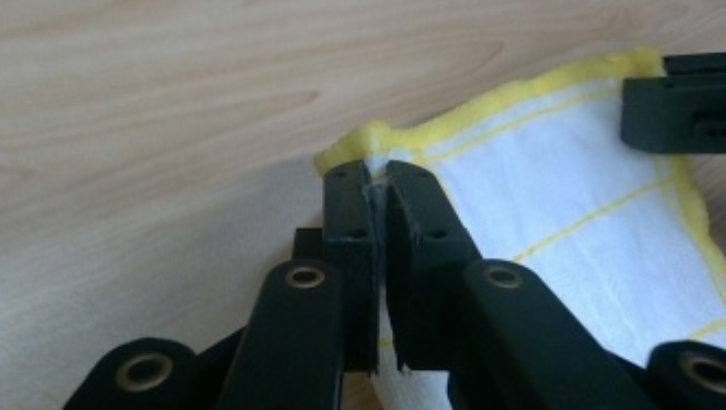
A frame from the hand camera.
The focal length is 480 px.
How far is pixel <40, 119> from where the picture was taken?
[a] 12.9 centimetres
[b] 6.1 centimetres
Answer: a
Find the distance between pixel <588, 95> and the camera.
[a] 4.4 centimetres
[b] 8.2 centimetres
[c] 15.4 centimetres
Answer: c
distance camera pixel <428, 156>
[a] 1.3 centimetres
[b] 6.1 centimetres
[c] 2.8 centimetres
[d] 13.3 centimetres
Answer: d
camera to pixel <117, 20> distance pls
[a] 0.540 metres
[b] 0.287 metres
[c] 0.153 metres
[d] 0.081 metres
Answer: c
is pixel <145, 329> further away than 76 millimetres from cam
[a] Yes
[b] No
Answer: a
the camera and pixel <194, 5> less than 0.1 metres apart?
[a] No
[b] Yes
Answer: a
